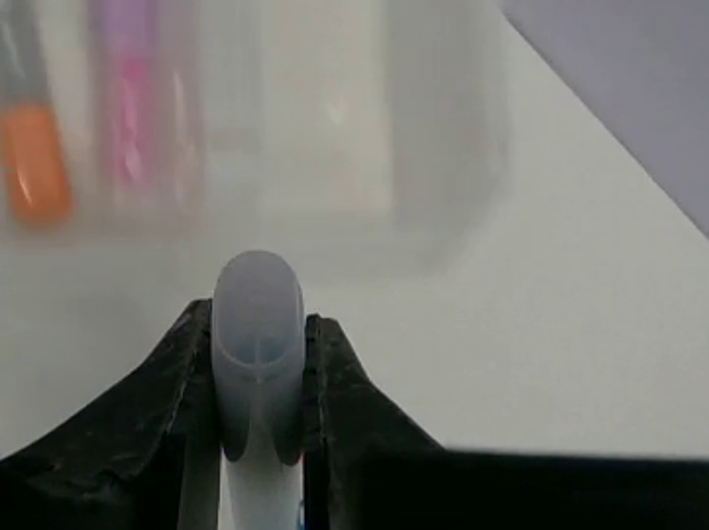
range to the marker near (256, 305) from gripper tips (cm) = 3.7
